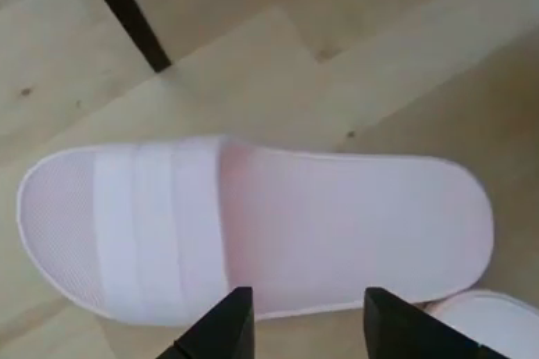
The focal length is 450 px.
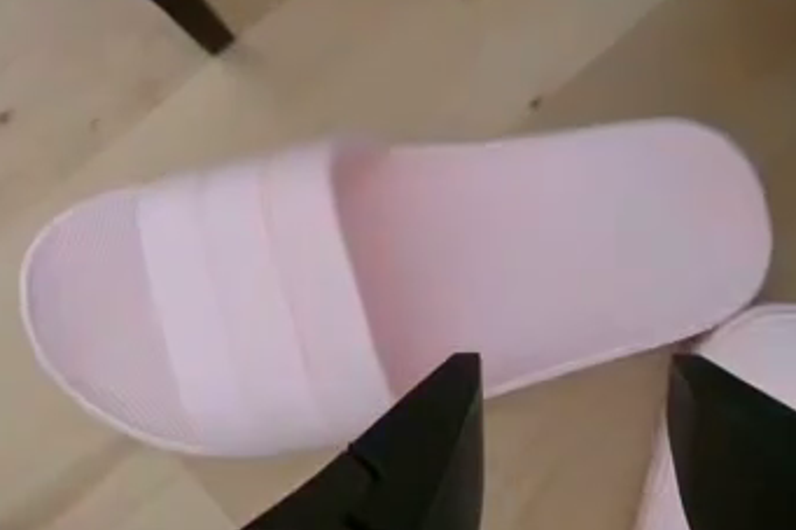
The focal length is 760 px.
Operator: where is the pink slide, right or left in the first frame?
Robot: Left.
